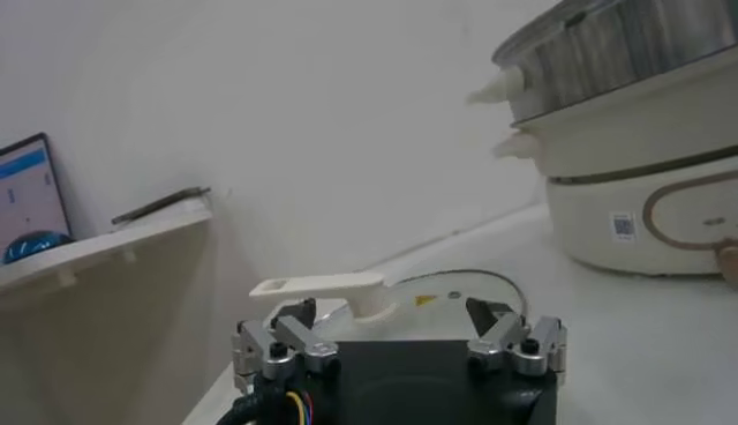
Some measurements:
[request] Taking depth into account, what's the distance between pixel [44, 328] and pixel [178, 118]?
A) 54 centimeters B) 243 centimeters C) 115 centimeters D) 25 centimeters
[reply] A
[request] Taking depth into account, what's the distance between pixel [59, 192] and pixel [349, 170]?
A) 57 centimeters B) 32 centimeters
[reply] A
[request] Taking depth into account, what's the distance between pixel [710, 163] and pixel [585, 367]?
A) 67 centimeters B) 15 centimeters C) 32 centimeters D) 140 centimeters
[reply] B
[request] I need to know which is nearer the camera, pixel [44, 328] or pixel [585, 367].
A) pixel [44, 328] B) pixel [585, 367]
[reply] B
[request] What's the range from the camera to pixel [218, 334]?
A) 18 centimeters B) 76 centimeters C) 30 centimeters D) 47 centimeters
[reply] B
[request] Which of pixel [59, 192] or pixel [710, 163] is the shorter distance from the camera?
A) pixel [710, 163] B) pixel [59, 192]
[reply] A
